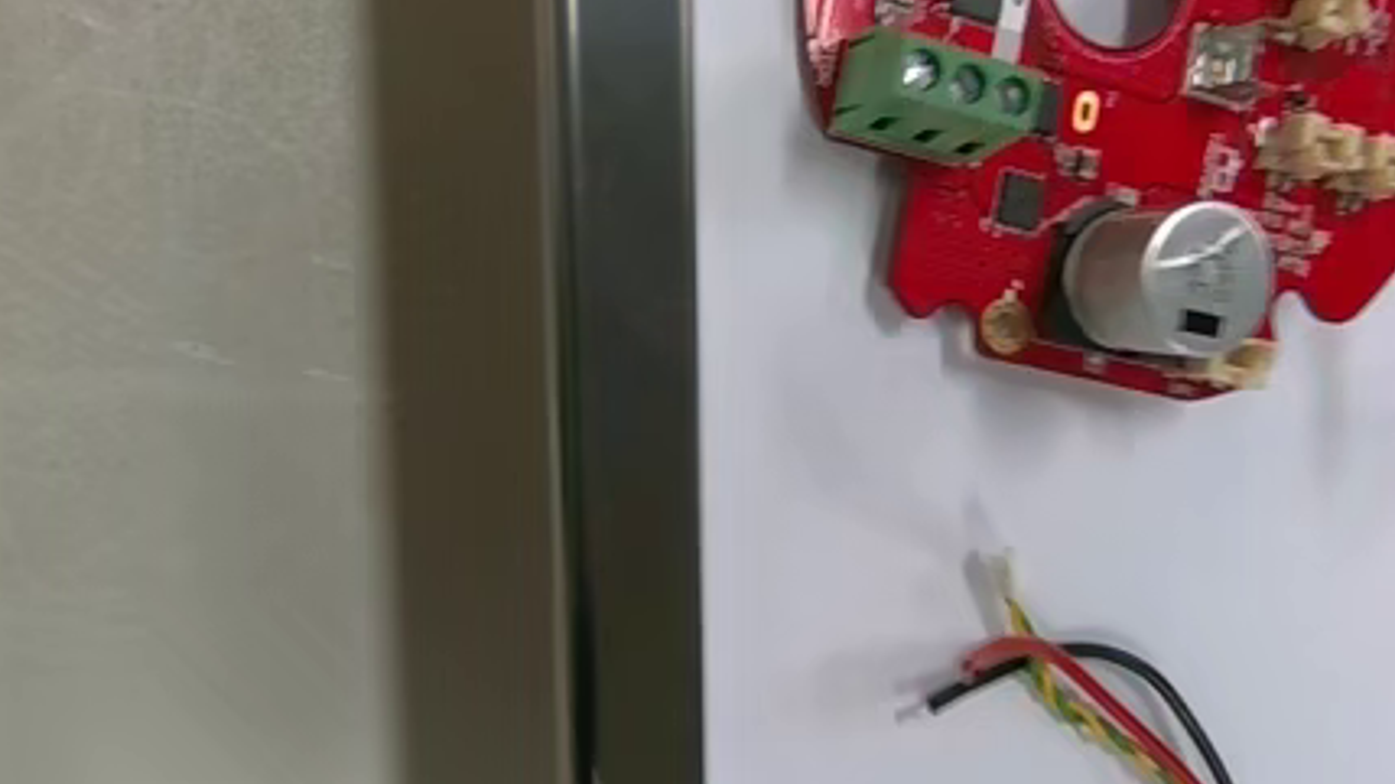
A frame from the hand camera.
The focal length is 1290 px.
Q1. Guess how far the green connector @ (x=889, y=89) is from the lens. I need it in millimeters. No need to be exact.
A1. 124 millimetres

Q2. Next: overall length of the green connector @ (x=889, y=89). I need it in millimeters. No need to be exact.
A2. 21 millimetres

